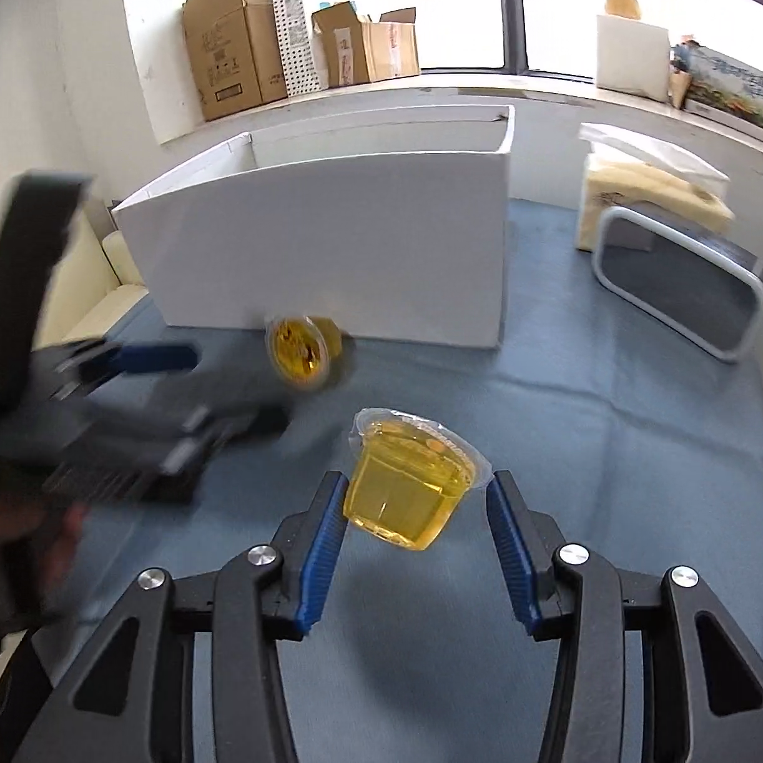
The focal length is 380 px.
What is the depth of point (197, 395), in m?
0.228
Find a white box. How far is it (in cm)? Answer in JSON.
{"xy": [328, 251], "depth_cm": 20.1}
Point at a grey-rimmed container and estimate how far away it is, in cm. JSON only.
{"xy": [684, 289], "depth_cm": 20.7}
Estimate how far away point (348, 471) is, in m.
0.183
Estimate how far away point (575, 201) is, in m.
0.434
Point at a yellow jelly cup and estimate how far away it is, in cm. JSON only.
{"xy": [416, 489], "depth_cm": 10.4}
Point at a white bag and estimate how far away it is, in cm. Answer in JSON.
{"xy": [647, 195], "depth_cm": 23.9}
